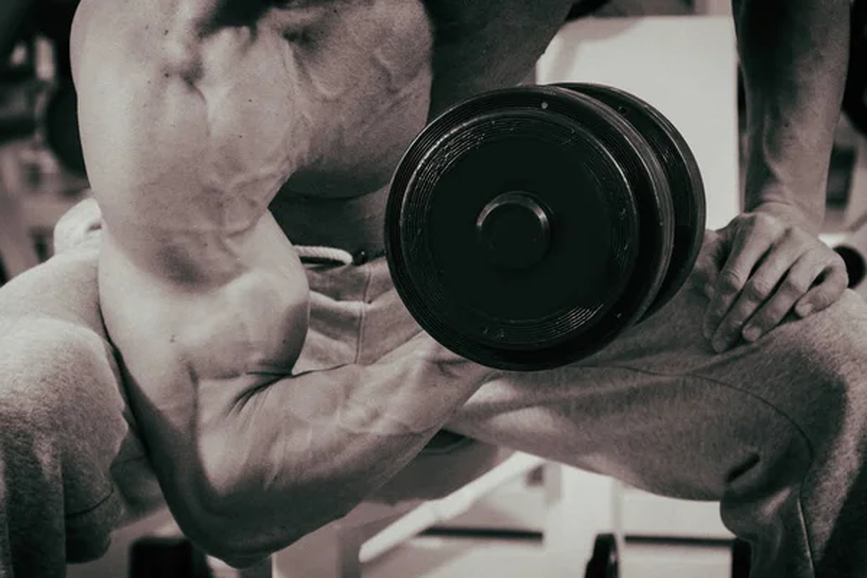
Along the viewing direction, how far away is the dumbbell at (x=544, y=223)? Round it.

approx. 145 cm

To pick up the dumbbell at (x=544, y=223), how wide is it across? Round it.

approx. 21 cm

